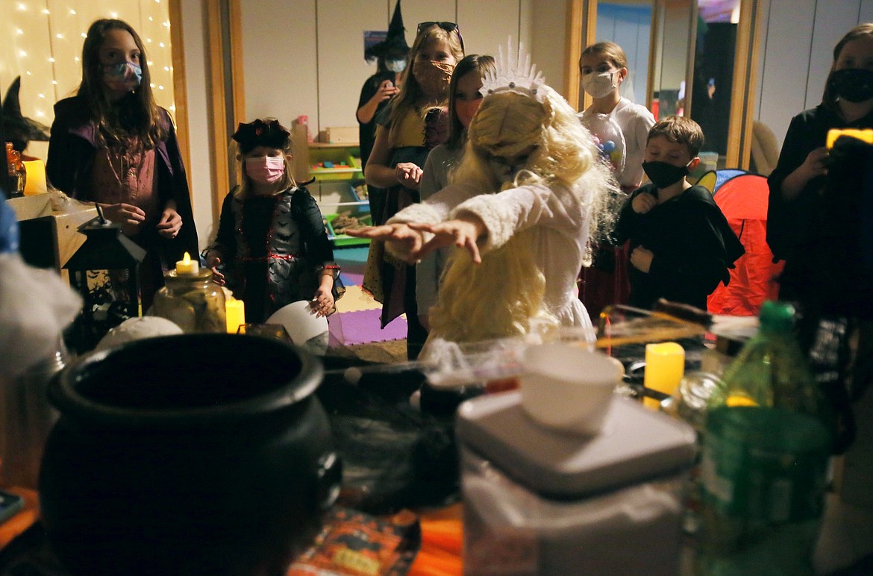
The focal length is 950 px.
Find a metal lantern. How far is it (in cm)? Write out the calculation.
Location: (104, 279)
Endpoints: (90, 349), (98, 206)
Size in pixels = √((98 − 90)² + (349 − 206)²) = 143 px
Actual size ≈ 25.1 cm
Distance from the camera = focal length × actual size / size in pixels = 950 × 25.1 / 143 = 166.7 cm
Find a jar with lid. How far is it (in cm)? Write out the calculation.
Location: (191, 302)
Endpoints: (160, 289), (226, 317)
Size in pixels = √((226 − 160)² + (317 − 289)²) = 72 px
Actual size ≈ 12.4 cm
Distance from the camera = focal length × actual size / size in pixels = 950 × 12.4 / 72 = 163.6 cm
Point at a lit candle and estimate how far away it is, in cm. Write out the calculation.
Location: (662, 369)
Endpoints: (651, 407), (671, 342)
Size in pixels = √((671 − 651)² + (407 − 342)²) = 68 px
Actual size ≈ 11.5 cm
Distance from the camera = focal length × actual size / size in pixels = 950 × 11.5 / 68 = 160.7 cm
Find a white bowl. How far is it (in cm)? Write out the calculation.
Location: (568, 386)
Endpoints: (520, 378), (612, 395)
Size in pixels = √((612 − 520)² + (395 − 378)²) = 94 px
Actual size ≈ 10.7 cm
Distance from the camera = focal length × actual size / size in pixels = 950 × 10.7 / 94 = 108.1 cm
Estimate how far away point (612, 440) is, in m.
1.076
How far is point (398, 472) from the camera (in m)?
1.371
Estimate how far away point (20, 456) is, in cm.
131.7
